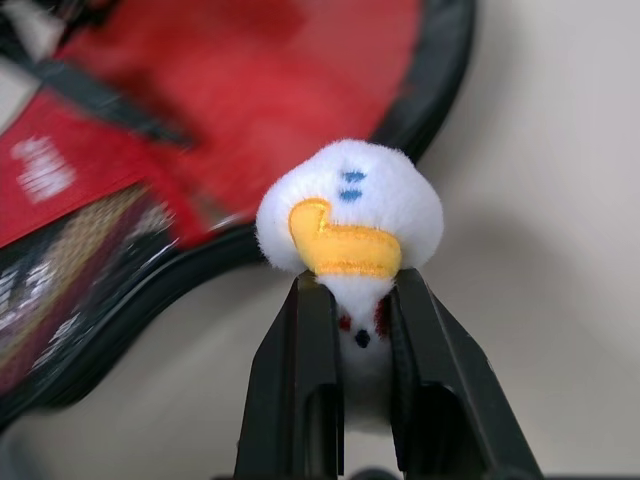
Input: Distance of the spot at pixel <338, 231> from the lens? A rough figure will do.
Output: 0.08 meters
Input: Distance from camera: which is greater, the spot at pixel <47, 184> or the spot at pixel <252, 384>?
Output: The spot at pixel <47, 184>
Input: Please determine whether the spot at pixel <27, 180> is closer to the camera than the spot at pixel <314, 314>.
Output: No
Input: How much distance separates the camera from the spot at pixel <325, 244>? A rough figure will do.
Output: 0.08 meters
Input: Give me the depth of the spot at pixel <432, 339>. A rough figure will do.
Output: 0.06 meters
